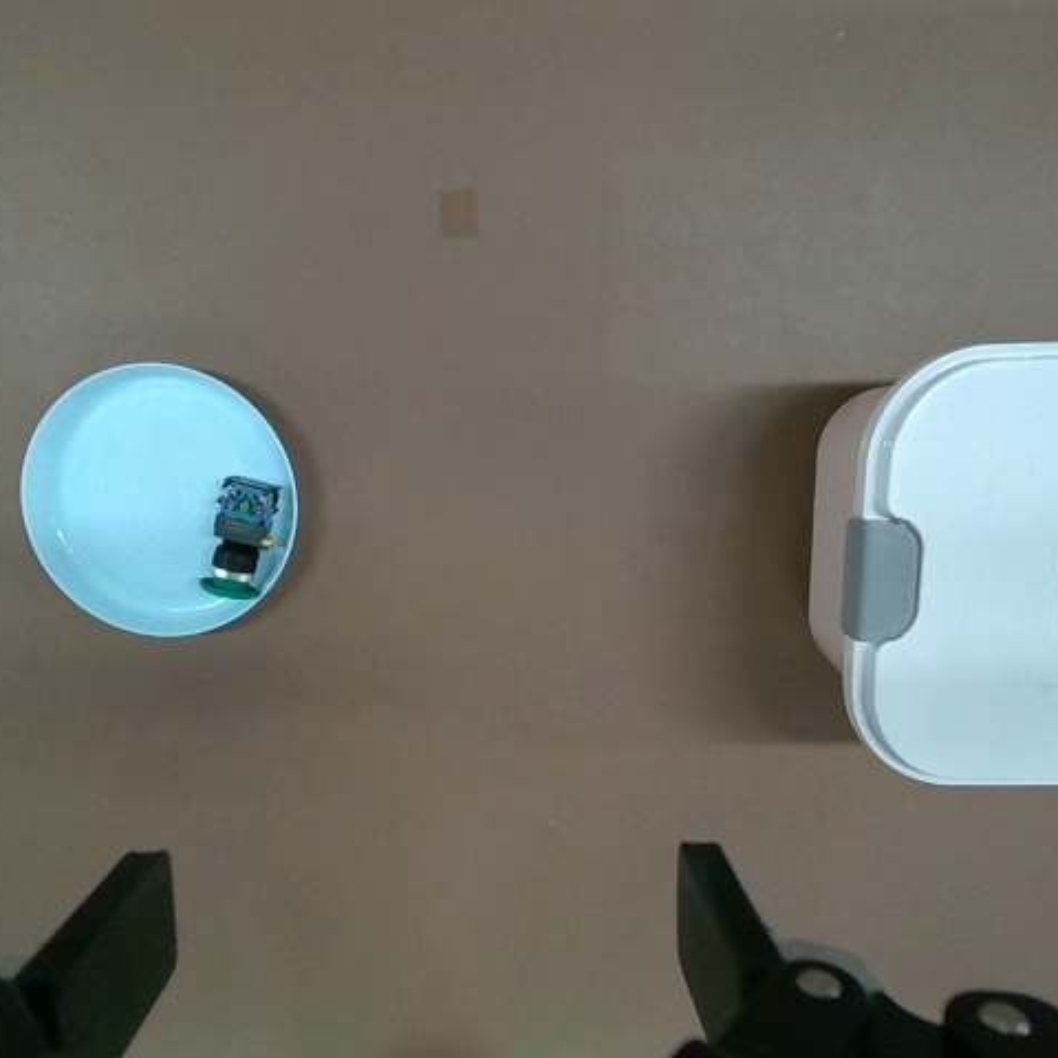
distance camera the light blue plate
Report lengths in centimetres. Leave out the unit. 58.3
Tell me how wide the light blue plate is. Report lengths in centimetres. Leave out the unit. 18.4
